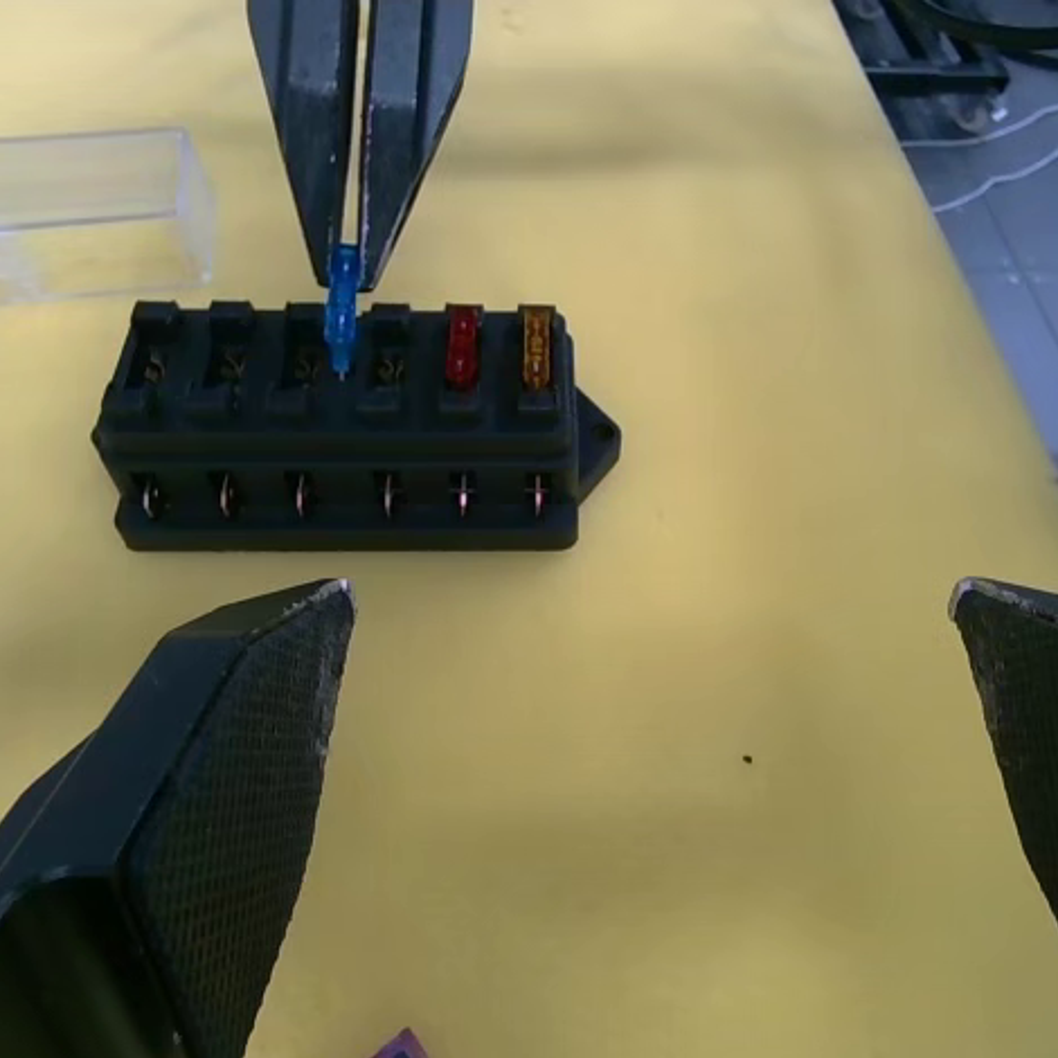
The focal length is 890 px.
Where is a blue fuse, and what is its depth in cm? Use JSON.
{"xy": [343, 271], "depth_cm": 14.3}
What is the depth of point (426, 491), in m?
0.177
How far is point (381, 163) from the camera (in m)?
0.139
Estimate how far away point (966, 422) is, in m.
0.211
